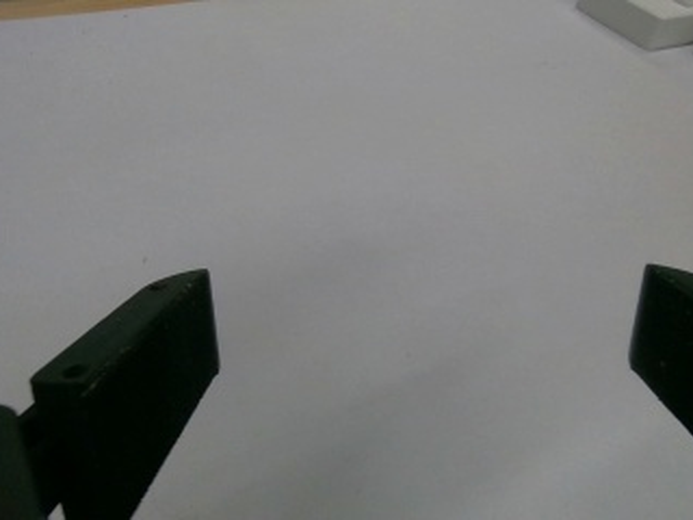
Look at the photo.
Q1. Based on this photo, what's the distance between the spot at [40, 427] and the spot at [503, 302] (inches)?
A1. 6.4 inches

Q2. What depth would a depth sensor at the camera report for the spot at [503, 302] (inches)?
A2. 7.4 inches

Q3. What's the camera's distance to the spot at [561, 425] (inches)?
A3. 6.1 inches

Q4. From the camera's point of view, which is nearer: the spot at [637, 202] or the spot at [442, 55]?
A4. The spot at [637, 202]

Q5. distance camera the spot at [40, 427]
Give it in inches.
A5. 2.5 inches

